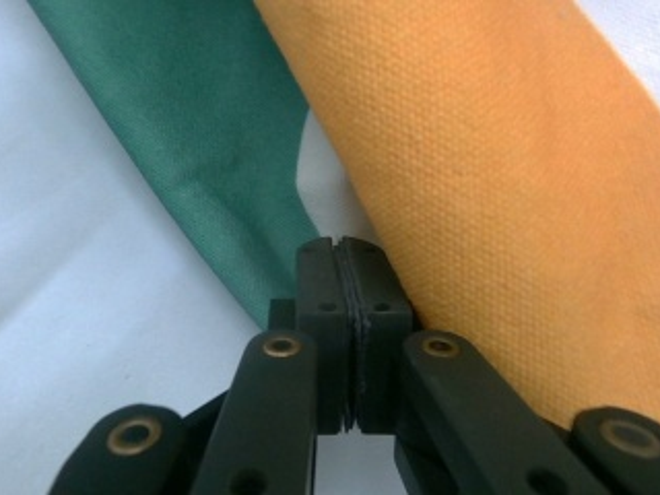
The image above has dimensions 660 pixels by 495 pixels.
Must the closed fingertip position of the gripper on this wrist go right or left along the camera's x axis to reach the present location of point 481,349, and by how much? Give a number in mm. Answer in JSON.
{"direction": "right", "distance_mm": 26}

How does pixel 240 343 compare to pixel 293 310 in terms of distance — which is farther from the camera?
pixel 240 343

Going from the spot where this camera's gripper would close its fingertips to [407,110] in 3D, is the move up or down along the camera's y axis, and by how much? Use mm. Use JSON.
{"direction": "up", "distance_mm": 30}

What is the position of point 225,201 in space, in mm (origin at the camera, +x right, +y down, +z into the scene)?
(-32, -14, 134)

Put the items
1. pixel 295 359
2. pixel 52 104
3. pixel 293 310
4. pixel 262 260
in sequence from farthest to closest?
1. pixel 52 104
2. pixel 262 260
3. pixel 293 310
4. pixel 295 359

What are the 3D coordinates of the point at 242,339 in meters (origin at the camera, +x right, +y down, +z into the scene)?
(-0.025, 0.026, 0.127)

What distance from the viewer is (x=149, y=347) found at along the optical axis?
119 mm

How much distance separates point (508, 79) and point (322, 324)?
5.7 cm

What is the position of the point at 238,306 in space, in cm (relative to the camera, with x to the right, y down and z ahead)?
(-2.7, 1.7, 12.9)

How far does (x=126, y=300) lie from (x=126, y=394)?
0.026m

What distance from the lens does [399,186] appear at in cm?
7.9

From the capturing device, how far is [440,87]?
7.7 centimetres

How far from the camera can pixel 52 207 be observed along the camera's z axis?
129 millimetres

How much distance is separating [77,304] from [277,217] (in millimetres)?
62

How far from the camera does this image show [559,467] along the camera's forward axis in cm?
5.2

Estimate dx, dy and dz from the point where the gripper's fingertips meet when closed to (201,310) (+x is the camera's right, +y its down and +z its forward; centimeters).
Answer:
(-3.8, 1.1, 1.4)

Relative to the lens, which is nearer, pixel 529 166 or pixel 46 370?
pixel 529 166

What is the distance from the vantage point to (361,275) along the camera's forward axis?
0.296 ft

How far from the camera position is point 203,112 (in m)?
0.150

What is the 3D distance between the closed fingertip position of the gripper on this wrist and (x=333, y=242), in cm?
1.0

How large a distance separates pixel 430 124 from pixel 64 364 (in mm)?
105

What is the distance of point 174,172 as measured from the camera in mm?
138

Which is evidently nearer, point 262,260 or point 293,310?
point 293,310

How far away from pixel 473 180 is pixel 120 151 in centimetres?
11.7

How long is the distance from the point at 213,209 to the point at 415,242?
7.6 cm

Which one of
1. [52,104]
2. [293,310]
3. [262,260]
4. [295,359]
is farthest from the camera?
[52,104]

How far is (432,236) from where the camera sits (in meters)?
0.079
